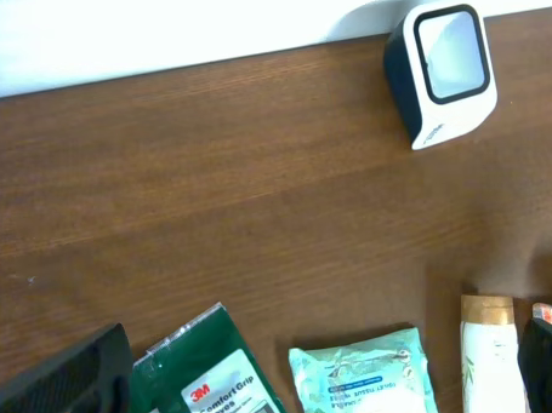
Question: If the arm swaps the places of the pack @ (x=198, y=380) and the white tube @ (x=494, y=397), which way does the pack @ (x=198, y=380) travel in the image, right or left?
Answer: right

Question: In a horizontally flipped copy of this image, which side of the pack @ (x=198, y=380) would the white tube @ (x=494, y=397) be on, left or right?
Answer: left

